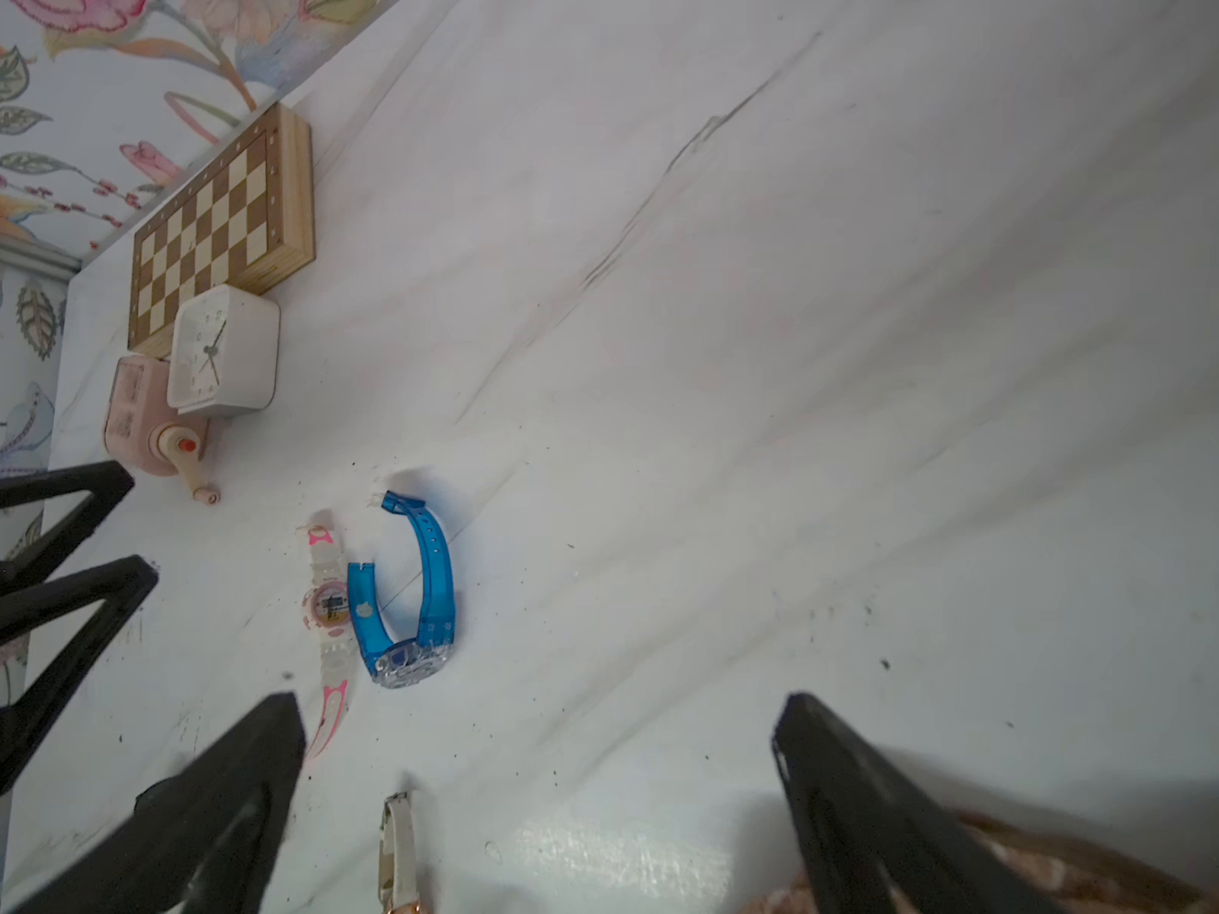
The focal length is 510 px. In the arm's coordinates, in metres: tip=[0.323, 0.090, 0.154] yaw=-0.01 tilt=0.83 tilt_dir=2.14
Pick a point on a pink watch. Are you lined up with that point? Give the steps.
Pink watch: pixel (327, 610)
Where the gripper would land if it went straight down: (710, 631)
Offset right in the image ≈ -0.217 m
Offset up in the image ≈ -0.003 m
Image right, in the arm's axes = (cos(yaw), sin(yaw)) = (cos(-0.01), sin(-0.01)) = (1.000, -0.010)
Image up, in the arm's axes = (-sin(yaw), cos(yaw)) = (0.010, 1.000)
Move = offset right · image right + offset up · image up = -0.217 · (1.000, -0.010) + (-0.003) · (0.010, 1.000) = (-0.217, -0.001) m
Goal = tip + move = (0.323, 0.090) + (-0.217, -0.001) = (0.106, 0.089) m
Distance to move = √((-0.217)² + (-0.001)²) = 0.217 m
Lined up (within 0.02 m)? 0.217 ≥ 0.02, so no
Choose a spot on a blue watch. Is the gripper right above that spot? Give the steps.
Blue watch: pixel (436, 585)
Where the gripper would land if it went straight down: (710, 631)
Offset right in the image ≈ -0.135 m
Offset up in the image ≈ 0.014 m
Image right, in the arm's axes = (cos(yaw), sin(yaw)) = (cos(-0.01), sin(-0.01)) = (1.000, -0.010)
Image up, in the arm's axes = (-sin(yaw), cos(yaw)) = (0.010, 1.000)
Move = offset right · image right + offset up · image up = -0.135 · (1.000, -0.010) + 0.014 · (0.010, 1.000) = (-0.135, 0.015) m
Goal = tip + move = (0.323, 0.090) + (-0.135, 0.015) = (0.188, 0.105) m
Distance to move = √((-0.135)² + 0.015²) = 0.136 m
Lined up (within 0.02 m)? 0.136 ≥ 0.02, so no
